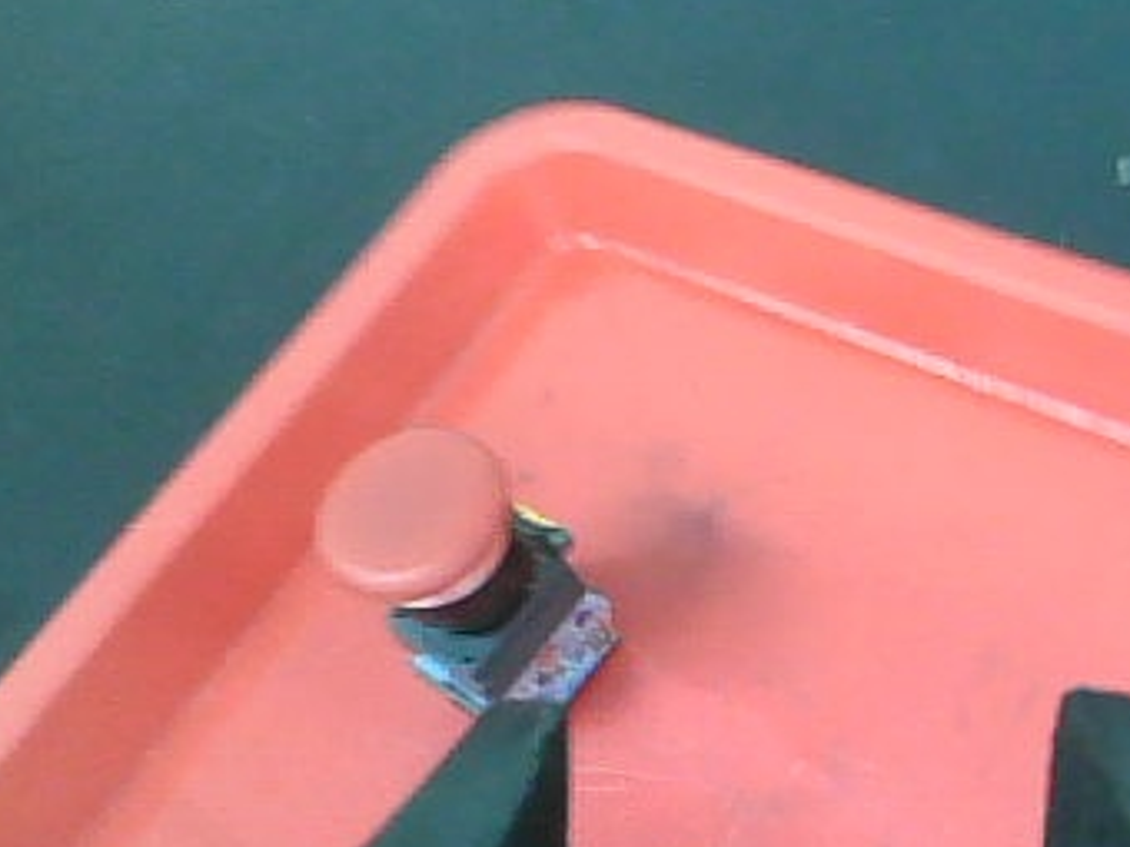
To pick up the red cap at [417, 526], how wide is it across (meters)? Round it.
0.04 m
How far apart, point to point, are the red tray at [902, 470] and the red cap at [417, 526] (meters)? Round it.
0.13 m
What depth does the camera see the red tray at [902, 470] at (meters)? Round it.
0.40 m
